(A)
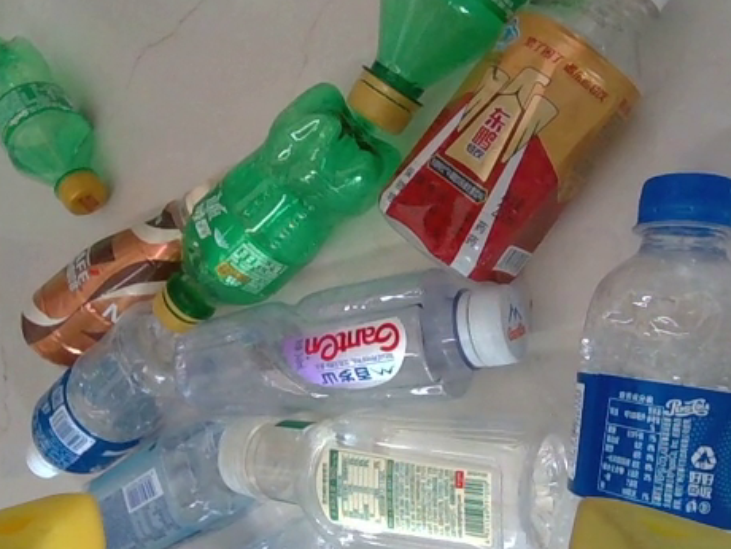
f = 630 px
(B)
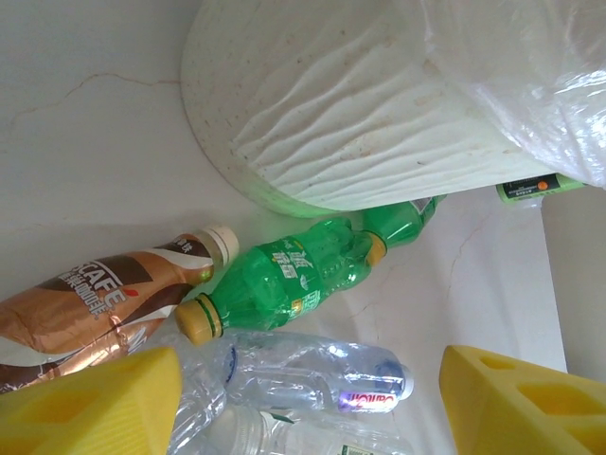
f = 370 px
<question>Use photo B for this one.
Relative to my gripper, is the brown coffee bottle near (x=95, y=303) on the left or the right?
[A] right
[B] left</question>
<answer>[B]</answer>
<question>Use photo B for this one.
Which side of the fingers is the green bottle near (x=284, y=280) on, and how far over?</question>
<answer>1.6cm left</answer>
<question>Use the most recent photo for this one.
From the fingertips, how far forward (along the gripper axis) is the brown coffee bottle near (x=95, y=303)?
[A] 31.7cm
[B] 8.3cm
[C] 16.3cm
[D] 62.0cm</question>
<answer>[B]</answer>
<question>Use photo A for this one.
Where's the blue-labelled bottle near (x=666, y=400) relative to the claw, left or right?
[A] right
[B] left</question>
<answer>[A]</answer>
